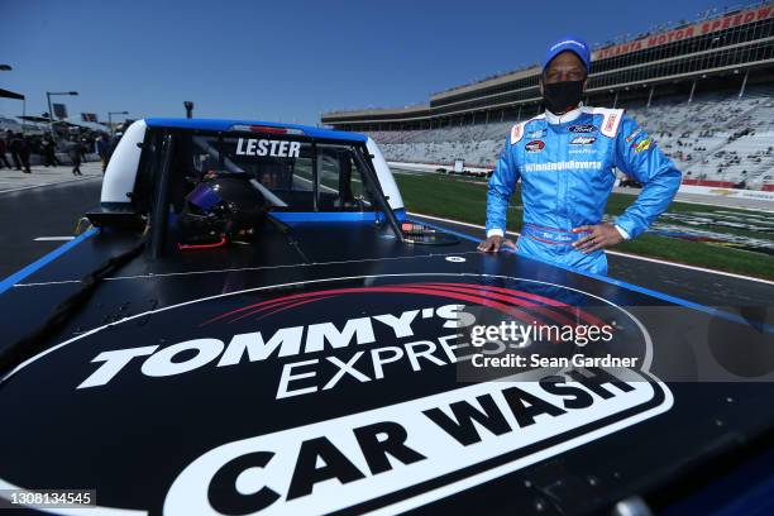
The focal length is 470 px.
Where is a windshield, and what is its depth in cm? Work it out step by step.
Pixel: (276, 168)
Edges: (175, 153), (364, 184)
Size in the image = √((364 − 175)² + (184 − 153)²) = 192 px
Actual size ≈ 105.8 cm
Depth = focal length × actual size / size in the image = 470 × 105.8 / 192 = 259.0 cm
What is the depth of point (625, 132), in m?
1.971
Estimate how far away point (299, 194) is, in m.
2.727
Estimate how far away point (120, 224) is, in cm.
223.8
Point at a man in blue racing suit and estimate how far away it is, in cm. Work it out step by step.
Pixel: (574, 172)
Edges: (567, 266), (587, 46)
Size in the image = √((587 − 567)² + (266 − 46)²) = 221 px
Actual size ≈ 96.5 cm
Depth = focal length × actual size / size in the image = 470 × 96.5 / 221 = 205.2 cm
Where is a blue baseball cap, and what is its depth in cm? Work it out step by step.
Pixel: (569, 47)
Edges: (548, 51), (589, 51)
Size in the image = 589 − 548 = 41 px
Actual size ≈ 17.9 cm
Depth = focal length × actual size / size in the image = 470 × 17.9 / 41 = 205.2 cm
